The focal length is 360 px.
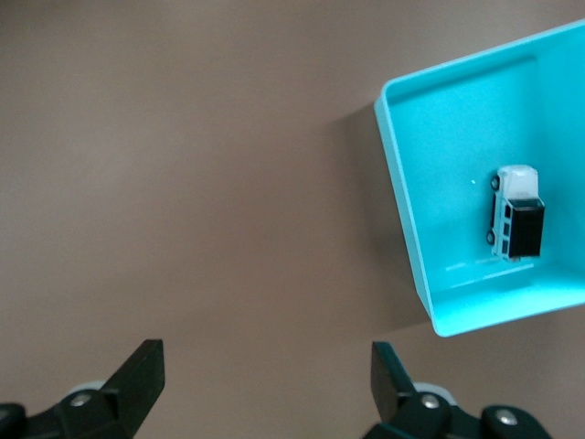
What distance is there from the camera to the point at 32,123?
500mm

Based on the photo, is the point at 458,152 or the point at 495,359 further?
the point at 495,359

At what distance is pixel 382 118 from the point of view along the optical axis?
43.5cm

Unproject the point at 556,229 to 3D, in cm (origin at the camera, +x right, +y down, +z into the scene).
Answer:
(38.0, 1.2, 50.9)

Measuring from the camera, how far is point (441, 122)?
0.48 m

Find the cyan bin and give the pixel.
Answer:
(402, 205)

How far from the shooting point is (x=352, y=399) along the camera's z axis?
0.58 metres

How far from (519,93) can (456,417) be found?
0.50 m

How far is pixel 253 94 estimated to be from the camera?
0.48 metres

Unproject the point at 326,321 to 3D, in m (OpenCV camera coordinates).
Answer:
(0.050, 0.158, 0.555)

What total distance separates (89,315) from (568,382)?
78.1cm

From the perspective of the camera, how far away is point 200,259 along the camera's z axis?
21.20 inches

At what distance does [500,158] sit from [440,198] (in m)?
0.10

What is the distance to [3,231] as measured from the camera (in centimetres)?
53.7

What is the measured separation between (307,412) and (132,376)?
54.9 centimetres

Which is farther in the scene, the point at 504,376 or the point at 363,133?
the point at 504,376

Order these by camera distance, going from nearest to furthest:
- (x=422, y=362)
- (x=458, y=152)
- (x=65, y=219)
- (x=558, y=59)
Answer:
(x=558, y=59) → (x=458, y=152) → (x=65, y=219) → (x=422, y=362)

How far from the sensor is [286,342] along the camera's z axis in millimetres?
565

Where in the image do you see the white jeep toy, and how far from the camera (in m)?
(513,218), 0.463 m
